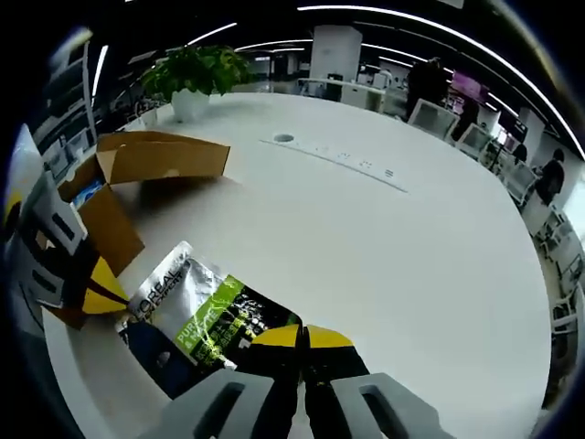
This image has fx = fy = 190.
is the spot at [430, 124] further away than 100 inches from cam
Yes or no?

no

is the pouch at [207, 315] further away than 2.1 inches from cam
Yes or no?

yes

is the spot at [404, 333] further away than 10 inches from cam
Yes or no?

no

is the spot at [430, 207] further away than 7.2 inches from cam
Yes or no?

yes

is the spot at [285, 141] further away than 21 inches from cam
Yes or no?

no

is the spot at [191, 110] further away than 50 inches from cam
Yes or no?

no

